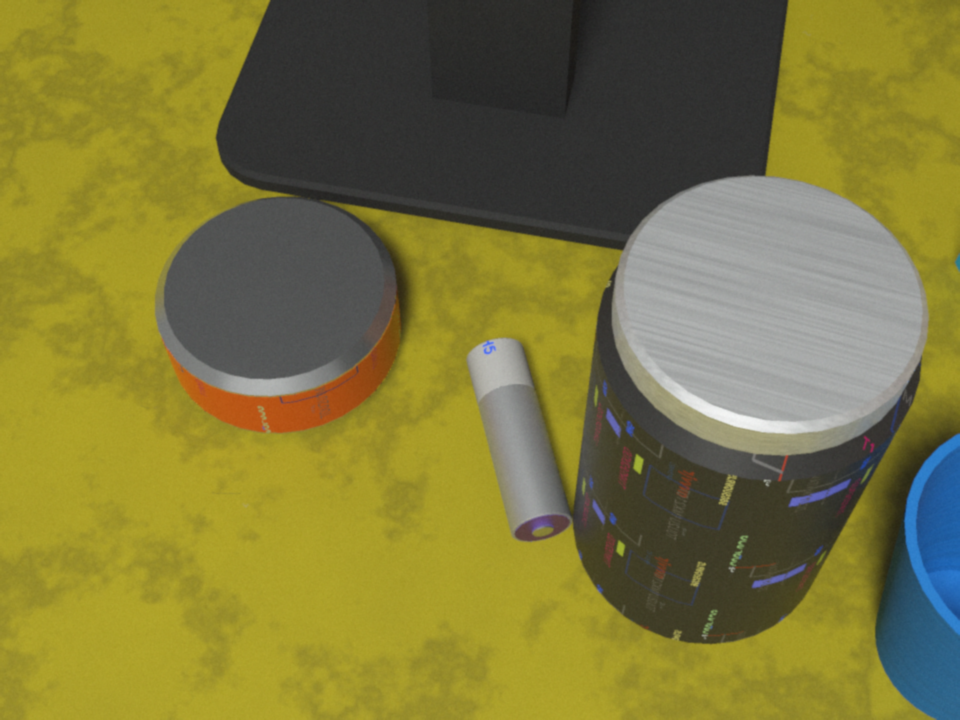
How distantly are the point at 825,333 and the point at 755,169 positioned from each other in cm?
21.2

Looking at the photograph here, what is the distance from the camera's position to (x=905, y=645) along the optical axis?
38.7 cm

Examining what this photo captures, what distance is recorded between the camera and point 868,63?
559 millimetres

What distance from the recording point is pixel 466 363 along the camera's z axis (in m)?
0.483

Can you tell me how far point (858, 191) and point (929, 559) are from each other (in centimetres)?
16.4

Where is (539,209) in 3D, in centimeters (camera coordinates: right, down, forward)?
(2.3, -5.8, 50.7)

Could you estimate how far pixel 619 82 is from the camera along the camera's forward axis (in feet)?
1.775

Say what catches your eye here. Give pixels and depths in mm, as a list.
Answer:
- battery (518, 441): 442 mm

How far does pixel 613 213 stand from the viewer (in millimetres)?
506

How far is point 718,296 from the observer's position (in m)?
0.324

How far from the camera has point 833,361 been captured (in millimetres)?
314

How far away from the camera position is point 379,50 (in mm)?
552

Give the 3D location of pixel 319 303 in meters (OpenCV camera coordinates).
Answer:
(-0.056, -0.020, 0.455)

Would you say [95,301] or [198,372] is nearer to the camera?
[198,372]

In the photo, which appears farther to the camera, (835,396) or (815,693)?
(815,693)

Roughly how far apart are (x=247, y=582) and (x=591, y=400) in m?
0.146

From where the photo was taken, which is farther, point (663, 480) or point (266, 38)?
point (266, 38)

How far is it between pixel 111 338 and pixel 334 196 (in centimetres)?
10.2
